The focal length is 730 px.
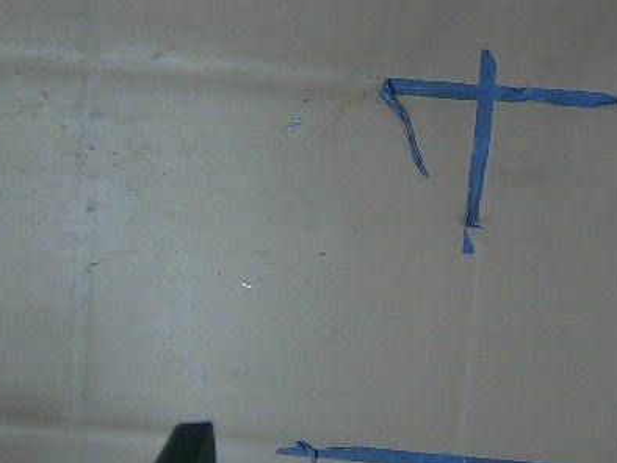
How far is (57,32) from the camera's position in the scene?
470 millimetres

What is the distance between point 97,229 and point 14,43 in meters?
0.13

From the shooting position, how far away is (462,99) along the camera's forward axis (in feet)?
1.46

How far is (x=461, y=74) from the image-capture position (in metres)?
0.44

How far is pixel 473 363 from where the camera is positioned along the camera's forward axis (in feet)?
1.55

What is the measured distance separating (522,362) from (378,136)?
173 mm

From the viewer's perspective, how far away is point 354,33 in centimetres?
44.7

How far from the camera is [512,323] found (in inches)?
18.30

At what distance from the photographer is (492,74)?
440 millimetres

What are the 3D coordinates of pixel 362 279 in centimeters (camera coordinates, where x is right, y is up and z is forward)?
(3.5, -3.1, 47.2)

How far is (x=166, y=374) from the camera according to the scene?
0.50m

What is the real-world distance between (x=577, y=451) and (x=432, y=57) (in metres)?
0.27

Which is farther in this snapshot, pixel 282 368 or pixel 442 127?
pixel 282 368

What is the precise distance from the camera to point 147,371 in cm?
50.1

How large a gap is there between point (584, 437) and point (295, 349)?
19.7 centimetres

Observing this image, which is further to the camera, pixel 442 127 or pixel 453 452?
pixel 453 452

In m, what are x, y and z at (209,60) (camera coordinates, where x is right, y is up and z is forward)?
(-0.063, 0.108, 0.461)

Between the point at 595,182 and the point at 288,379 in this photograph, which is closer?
the point at 595,182

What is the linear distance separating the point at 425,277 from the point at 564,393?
0.12 m

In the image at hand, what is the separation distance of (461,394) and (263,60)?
251mm

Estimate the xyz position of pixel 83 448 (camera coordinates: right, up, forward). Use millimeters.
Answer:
(-149, -144, 516)
